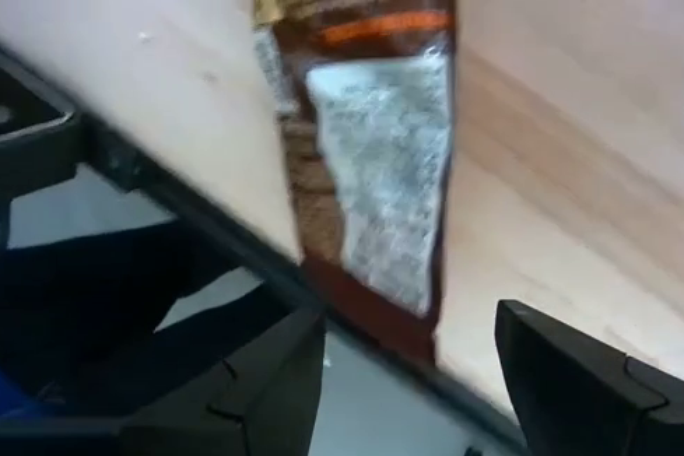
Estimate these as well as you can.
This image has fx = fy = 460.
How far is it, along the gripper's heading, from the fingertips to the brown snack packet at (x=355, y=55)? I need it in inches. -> Still 0.8in.
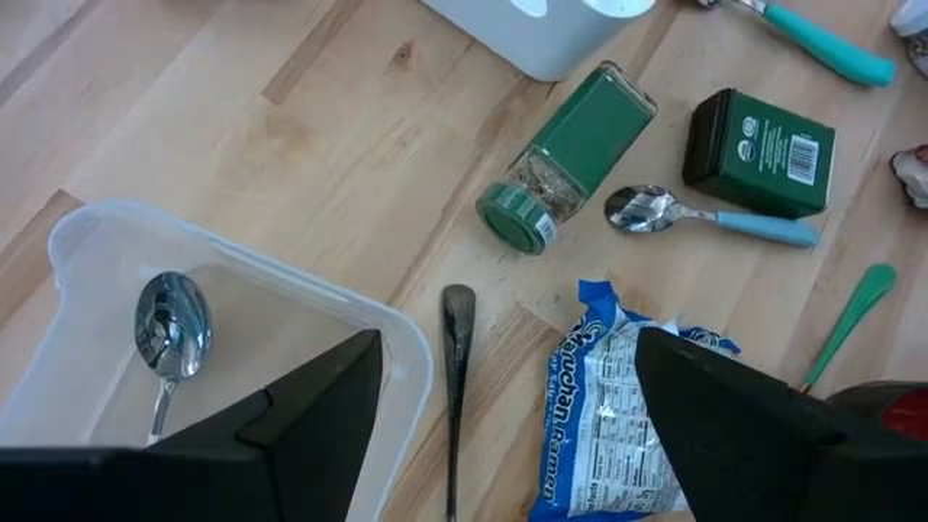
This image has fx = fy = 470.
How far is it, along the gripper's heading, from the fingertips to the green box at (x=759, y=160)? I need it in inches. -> Still 7.5in.
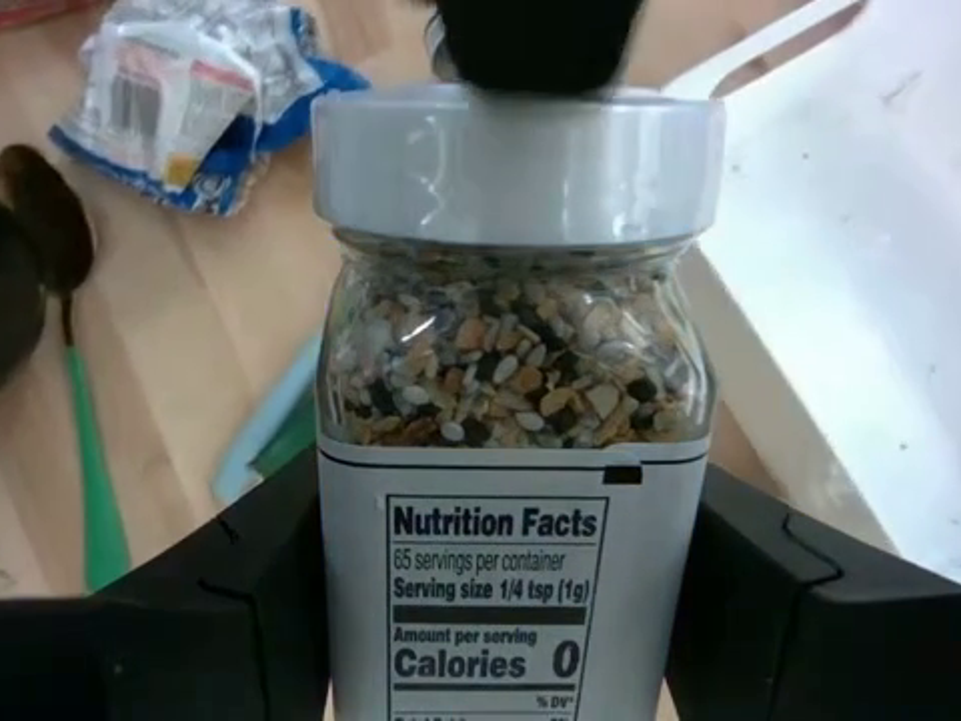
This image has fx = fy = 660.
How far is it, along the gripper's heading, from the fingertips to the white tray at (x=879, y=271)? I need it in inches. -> Still 6.1in.
